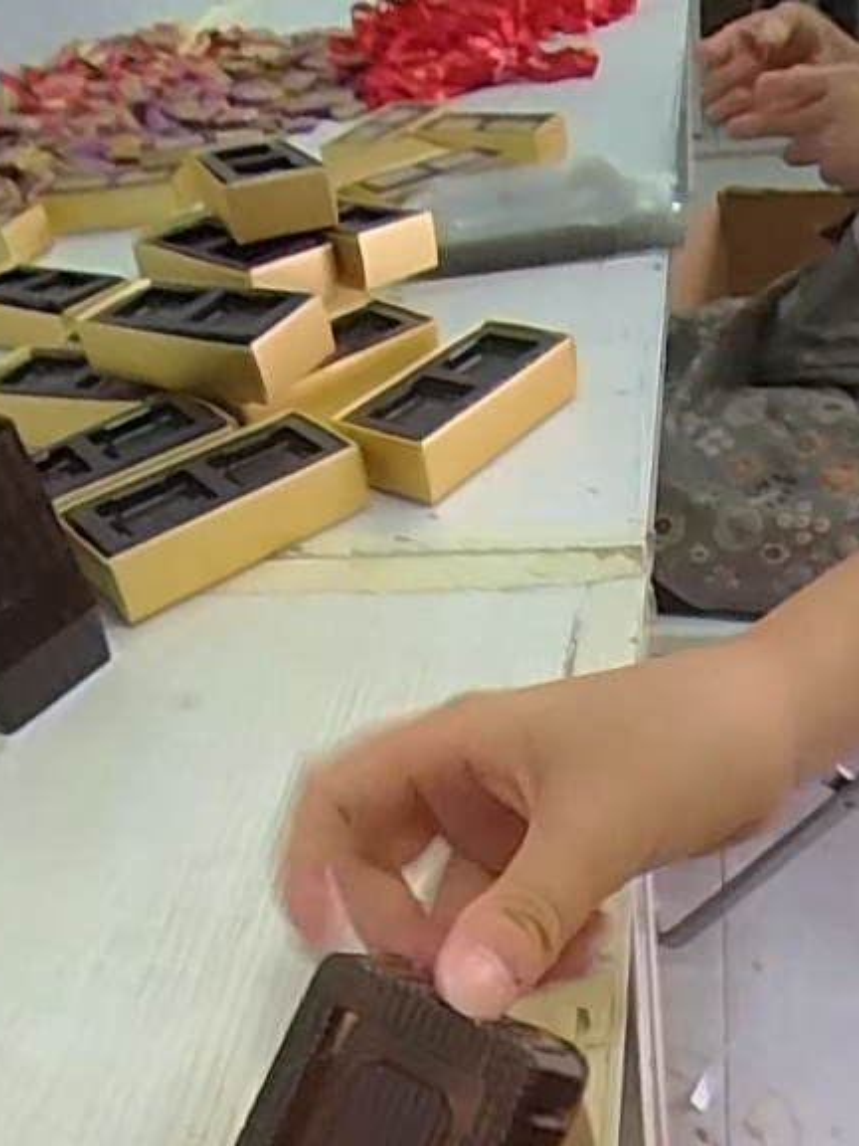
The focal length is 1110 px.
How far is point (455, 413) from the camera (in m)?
0.507
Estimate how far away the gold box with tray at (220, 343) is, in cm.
54.2
